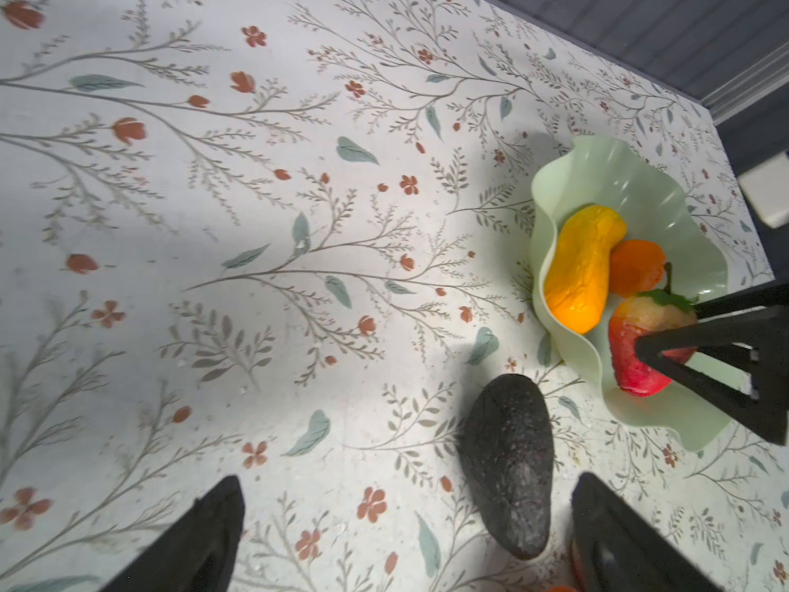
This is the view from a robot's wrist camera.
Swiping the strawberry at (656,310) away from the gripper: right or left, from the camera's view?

right

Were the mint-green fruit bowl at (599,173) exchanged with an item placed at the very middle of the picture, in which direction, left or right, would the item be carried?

right

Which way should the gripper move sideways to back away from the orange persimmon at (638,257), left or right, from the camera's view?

left

